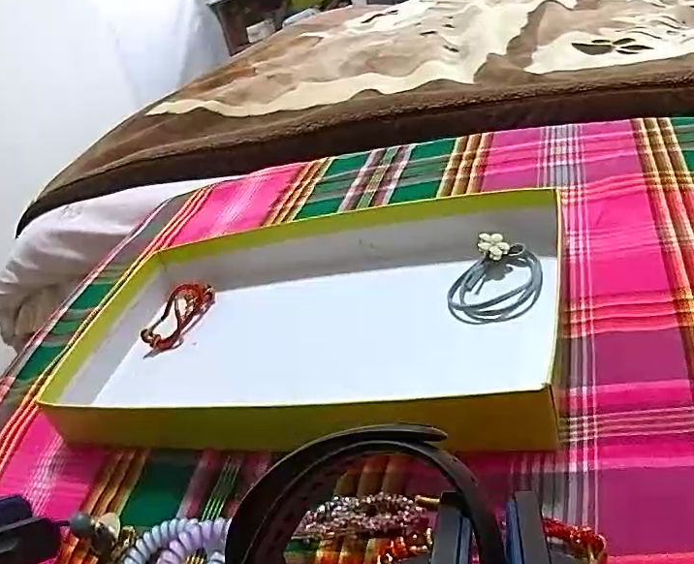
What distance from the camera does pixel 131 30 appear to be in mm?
2028

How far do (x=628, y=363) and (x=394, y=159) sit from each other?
0.304 metres

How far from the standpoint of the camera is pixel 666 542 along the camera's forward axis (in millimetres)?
157

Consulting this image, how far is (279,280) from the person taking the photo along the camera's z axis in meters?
0.378

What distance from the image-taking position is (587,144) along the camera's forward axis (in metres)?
0.404

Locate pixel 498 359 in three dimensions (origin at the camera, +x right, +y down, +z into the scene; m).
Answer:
(0.066, 0.033, 0.253)

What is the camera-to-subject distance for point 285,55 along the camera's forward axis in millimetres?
1287

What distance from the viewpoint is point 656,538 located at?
16.0cm

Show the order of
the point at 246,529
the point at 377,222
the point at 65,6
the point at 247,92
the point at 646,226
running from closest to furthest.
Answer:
the point at 246,529
the point at 646,226
the point at 377,222
the point at 247,92
the point at 65,6

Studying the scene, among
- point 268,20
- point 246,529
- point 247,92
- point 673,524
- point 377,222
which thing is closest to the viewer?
point 246,529

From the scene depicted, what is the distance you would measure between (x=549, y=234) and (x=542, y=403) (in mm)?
140

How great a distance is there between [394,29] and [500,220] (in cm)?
115.4

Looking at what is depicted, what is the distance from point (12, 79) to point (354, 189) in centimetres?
162.3

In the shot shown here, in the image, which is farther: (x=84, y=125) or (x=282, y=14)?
(x=282, y=14)

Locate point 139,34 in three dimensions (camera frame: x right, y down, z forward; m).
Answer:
(-0.835, -0.951, 2.066)

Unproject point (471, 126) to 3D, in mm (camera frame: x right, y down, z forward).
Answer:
(122, -162, 594)

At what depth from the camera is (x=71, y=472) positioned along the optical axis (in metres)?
0.296

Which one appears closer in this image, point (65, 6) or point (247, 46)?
point (65, 6)

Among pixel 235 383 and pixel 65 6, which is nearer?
pixel 235 383

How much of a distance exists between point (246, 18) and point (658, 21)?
6.842 ft

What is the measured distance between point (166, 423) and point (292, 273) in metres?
0.143

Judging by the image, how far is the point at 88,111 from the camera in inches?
73.00

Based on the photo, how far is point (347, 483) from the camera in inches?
8.96
